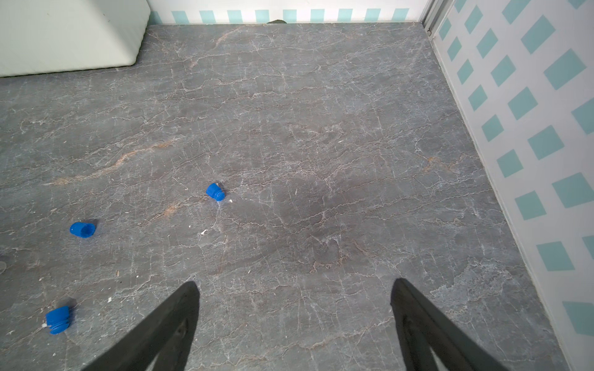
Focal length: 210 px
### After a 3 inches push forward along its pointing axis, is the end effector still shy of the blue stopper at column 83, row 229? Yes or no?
yes

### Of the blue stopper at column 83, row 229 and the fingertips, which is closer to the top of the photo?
the blue stopper at column 83, row 229

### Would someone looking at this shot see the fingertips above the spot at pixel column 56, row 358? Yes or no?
yes

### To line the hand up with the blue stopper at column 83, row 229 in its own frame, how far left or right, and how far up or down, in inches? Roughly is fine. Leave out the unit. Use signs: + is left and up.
10, -3

